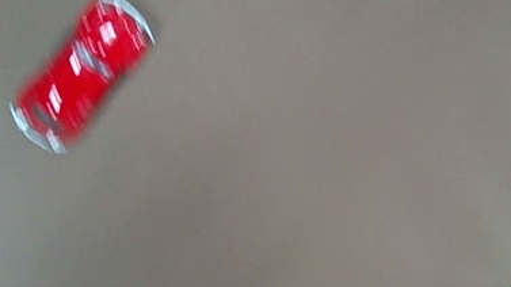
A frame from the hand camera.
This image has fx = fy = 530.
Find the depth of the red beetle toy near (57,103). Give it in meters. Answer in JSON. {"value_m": 0.375}
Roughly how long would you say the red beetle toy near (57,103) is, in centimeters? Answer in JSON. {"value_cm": 12.1}
